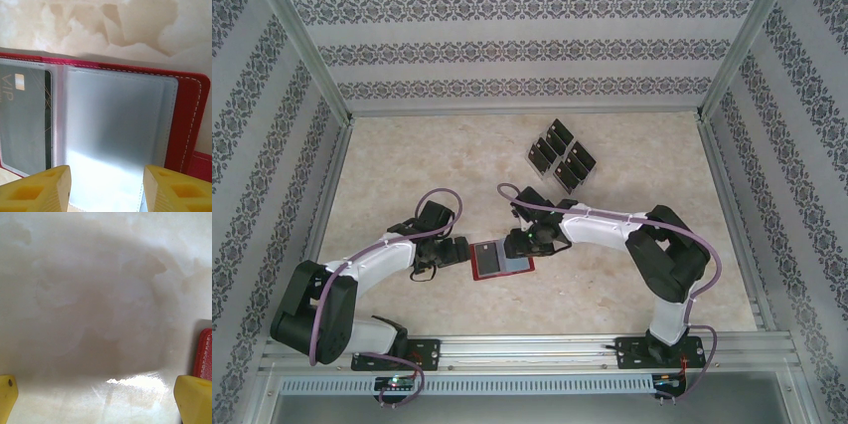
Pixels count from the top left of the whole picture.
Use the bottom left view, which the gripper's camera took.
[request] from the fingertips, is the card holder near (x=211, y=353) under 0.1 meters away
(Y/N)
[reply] Y
